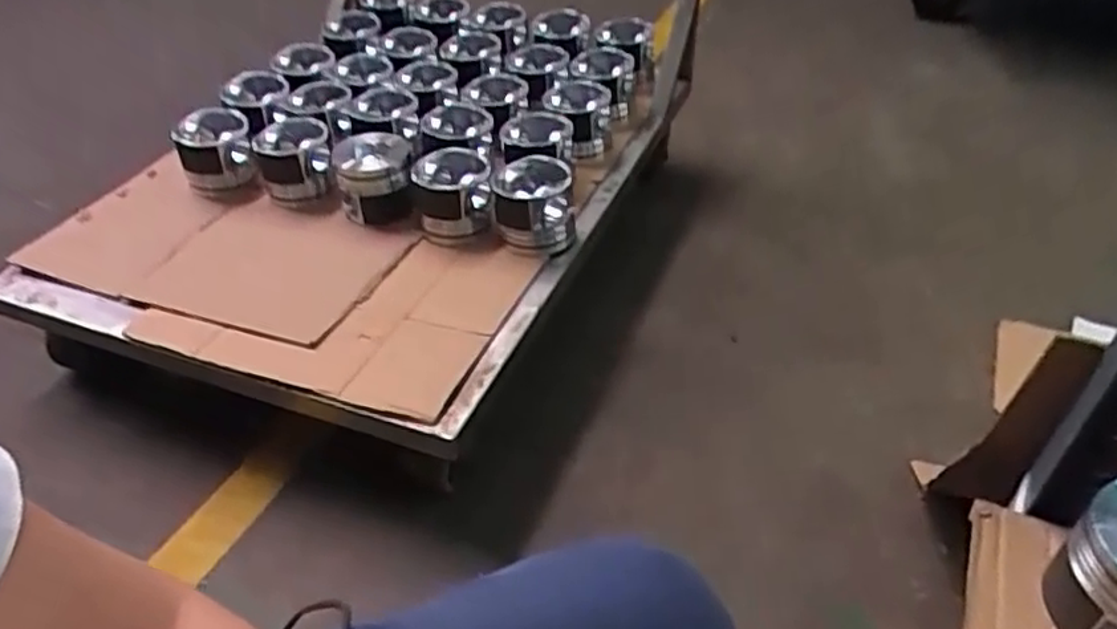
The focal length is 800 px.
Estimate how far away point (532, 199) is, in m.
1.10
